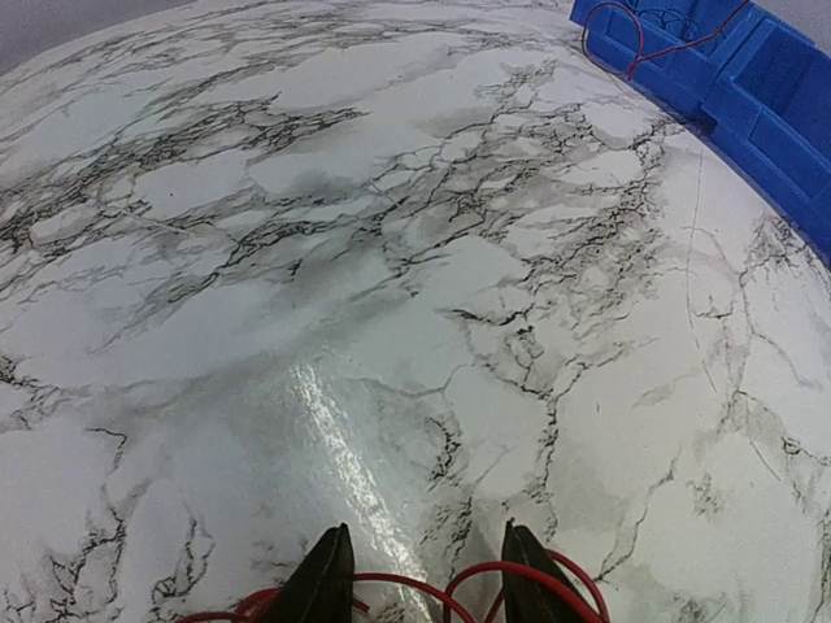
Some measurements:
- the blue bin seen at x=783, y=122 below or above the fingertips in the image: above
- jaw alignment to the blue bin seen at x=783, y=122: right: 24.7cm; up: 12.4cm
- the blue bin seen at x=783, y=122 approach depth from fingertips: 18.6cm
